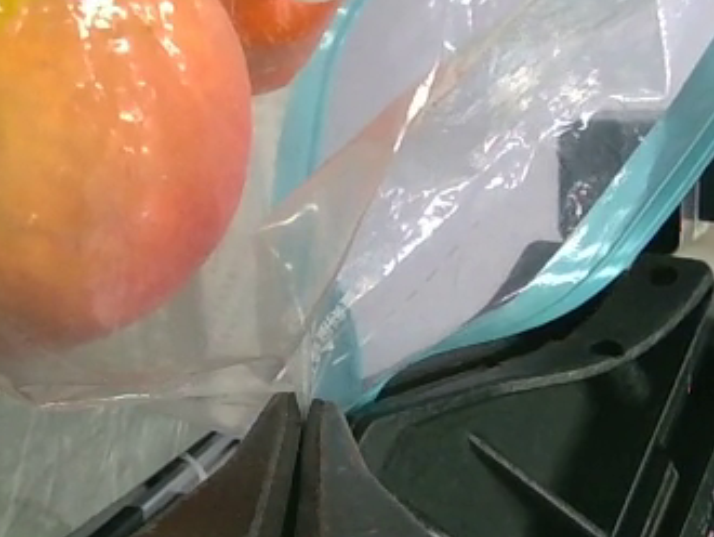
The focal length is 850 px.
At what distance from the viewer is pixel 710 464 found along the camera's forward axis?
8.16 inches

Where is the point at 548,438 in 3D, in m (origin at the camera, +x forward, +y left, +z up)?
(0.193, -0.044, -0.039)

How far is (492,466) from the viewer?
18.0cm

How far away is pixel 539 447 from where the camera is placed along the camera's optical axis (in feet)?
0.627

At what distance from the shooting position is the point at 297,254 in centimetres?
15.3

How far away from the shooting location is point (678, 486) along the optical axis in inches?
8.13

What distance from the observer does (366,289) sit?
0.519 feet

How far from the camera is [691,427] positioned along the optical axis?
215 millimetres

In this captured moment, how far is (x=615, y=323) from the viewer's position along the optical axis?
0.665 feet

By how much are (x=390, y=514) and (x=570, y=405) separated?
0.117 metres

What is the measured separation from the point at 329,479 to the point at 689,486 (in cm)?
13.7

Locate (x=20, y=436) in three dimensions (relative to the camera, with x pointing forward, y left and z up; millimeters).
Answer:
(349, 141, -71)

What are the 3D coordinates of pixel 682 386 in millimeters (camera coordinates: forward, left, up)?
(212, -82, -30)

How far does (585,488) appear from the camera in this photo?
19.6 cm
